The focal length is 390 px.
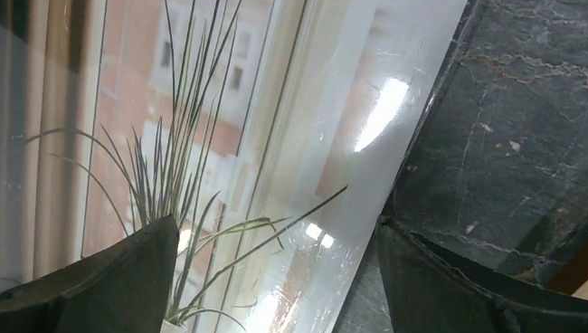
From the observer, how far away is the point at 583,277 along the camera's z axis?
0.381 ft

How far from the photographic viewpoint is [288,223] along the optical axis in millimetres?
174

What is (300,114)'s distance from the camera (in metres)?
0.163

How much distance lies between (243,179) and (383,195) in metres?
0.065

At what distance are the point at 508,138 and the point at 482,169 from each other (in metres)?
0.013

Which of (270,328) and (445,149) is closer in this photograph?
(445,149)

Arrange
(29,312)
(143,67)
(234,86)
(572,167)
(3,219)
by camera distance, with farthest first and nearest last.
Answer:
(3,219) → (143,67) → (234,86) → (572,167) → (29,312)

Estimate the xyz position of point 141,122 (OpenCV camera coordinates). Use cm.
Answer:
(-8.1, -2.3, 20.6)

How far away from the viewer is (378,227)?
148 millimetres

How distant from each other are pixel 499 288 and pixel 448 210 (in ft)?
0.222

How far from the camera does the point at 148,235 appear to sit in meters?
0.117

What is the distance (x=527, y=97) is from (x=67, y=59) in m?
0.232

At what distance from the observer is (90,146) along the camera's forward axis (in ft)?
0.751

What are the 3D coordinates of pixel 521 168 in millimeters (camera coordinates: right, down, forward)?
(76, 1, 132)

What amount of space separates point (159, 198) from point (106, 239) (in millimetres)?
60

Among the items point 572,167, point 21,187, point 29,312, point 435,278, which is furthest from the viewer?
point 21,187

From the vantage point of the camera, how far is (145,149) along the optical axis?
0.208 meters

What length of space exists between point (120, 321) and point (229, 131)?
104mm

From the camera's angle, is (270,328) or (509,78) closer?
(509,78)

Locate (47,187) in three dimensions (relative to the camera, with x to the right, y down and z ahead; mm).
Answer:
(-168, 14, 258)

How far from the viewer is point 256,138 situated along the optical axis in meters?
0.175

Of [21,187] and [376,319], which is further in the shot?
[21,187]

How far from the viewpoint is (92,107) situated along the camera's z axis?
0.221 m
